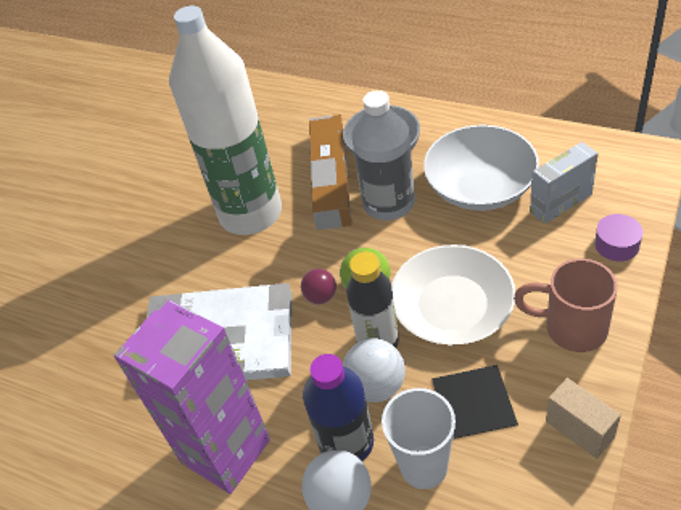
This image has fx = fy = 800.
Q: How far are the bowl at x=480, y=166 and the bottle at x=371, y=300 from each other? (in millimeters) Just the number.
A: 333
Q: How far are the mug at x=581, y=292 and the box at x=329, y=172 from each other? (in millimeters) Just the number.
A: 358
Q: How far are the point at x=456, y=393 and the point at x=429, y=121 from each other? (in millimeters) Just the number.
A: 444
Q: How far are the point at x=263, y=189 and the point at x=313, y=171 from each other? (in millimeters) Just the number.
A: 86
Q: How far are the point at x=482, y=338 and the point at x=535, y=163 from each other? (in millimeters) Just the number.
A: 265
Q: In terms of depth, which comes first from the camera: the bottle at x=371, y=300 or the point at x=313, y=171?
A: bottle at x=371, y=300
Q: depth of the mug at x=581, y=292
(in millimeters) Just the number.
A: 894
